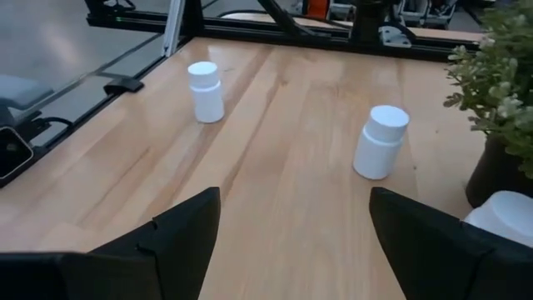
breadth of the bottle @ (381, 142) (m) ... 0.038
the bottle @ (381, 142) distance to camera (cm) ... 25.6
